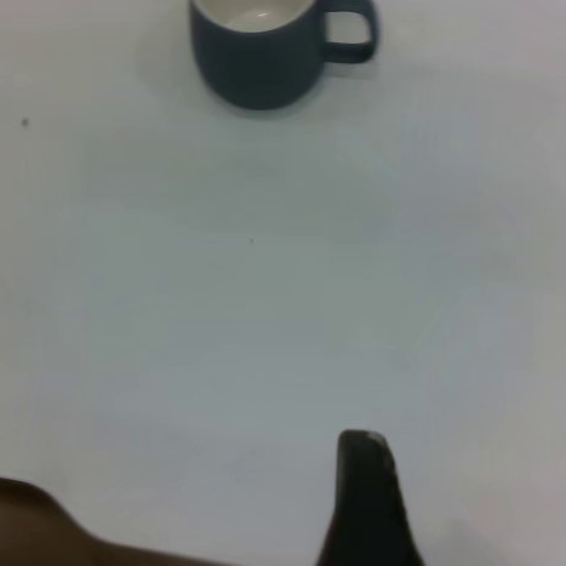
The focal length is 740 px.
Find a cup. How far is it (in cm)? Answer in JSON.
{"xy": [263, 50], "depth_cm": 44.4}
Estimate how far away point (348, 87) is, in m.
0.508
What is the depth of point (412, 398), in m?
0.443
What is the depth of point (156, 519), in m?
0.432
